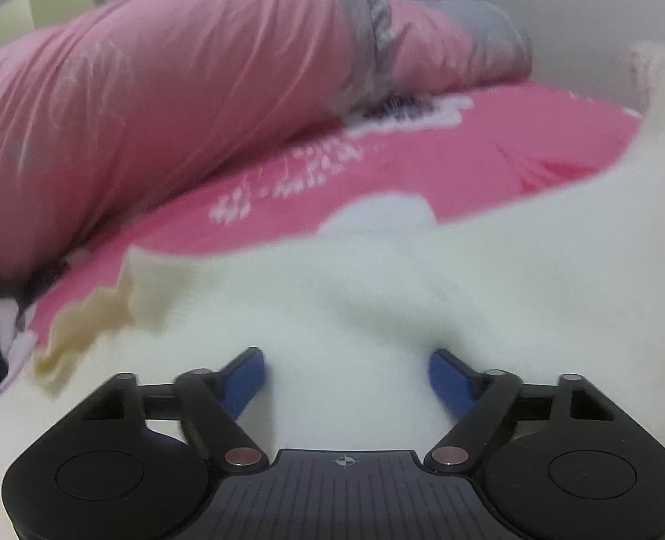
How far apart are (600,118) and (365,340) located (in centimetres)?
45.5

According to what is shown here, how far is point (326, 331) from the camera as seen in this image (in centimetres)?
15.4

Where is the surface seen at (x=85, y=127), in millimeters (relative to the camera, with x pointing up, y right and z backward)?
(137, -240, -255)

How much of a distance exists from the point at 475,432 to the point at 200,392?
71mm

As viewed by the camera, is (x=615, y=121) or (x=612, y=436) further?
(x=615, y=121)

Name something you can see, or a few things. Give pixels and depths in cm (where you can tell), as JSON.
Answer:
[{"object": "white fleece garment", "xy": [439, 292]}, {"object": "pink bedsheet", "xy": [439, 171], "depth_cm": 28.3}]

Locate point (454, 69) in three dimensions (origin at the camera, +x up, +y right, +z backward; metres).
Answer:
(0.338, 0.202, -0.491)

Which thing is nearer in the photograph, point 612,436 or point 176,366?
point 612,436

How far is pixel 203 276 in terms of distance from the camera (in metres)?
0.19

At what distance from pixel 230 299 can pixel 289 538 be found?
15.1 cm

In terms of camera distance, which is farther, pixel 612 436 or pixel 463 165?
pixel 463 165

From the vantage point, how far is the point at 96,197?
32.0 centimetres

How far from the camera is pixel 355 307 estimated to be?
15.8 cm

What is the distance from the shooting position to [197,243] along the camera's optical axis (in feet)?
0.92

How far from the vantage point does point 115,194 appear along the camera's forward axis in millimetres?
332

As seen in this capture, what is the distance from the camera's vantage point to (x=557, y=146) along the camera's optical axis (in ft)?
0.93

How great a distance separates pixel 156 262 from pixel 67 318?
0.250ft

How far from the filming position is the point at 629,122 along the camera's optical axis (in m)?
0.31
